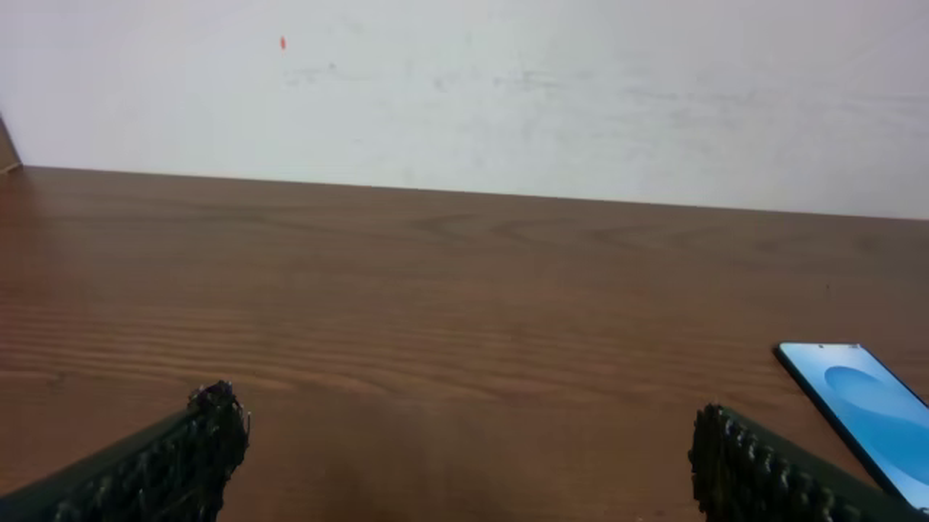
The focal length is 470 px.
### Estimate the left/right move needed to align the gripper with the phone. Tell me briefly.
Roughly 0.281 meters to the right.

### What is the remaining forward travel for the fingers to reach the phone? Tell me briefly.
It's 0.172 meters.

